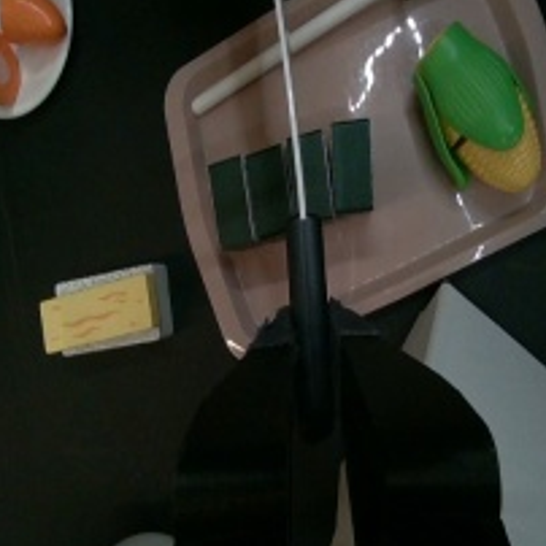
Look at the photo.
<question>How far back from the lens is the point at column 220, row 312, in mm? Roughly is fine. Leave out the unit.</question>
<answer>265</answer>
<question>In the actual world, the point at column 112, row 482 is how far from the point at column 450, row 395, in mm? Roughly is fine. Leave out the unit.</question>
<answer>269</answer>
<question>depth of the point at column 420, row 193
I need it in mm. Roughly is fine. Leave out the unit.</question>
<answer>248</answer>
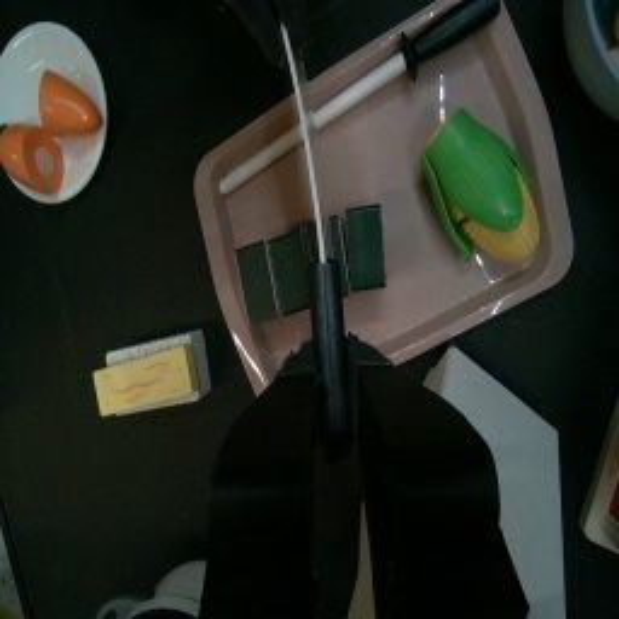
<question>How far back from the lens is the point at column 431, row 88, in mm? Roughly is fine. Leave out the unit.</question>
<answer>238</answer>
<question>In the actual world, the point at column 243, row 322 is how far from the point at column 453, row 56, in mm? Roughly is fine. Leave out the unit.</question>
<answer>187</answer>
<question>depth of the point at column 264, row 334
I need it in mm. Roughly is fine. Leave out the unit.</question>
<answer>269</answer>
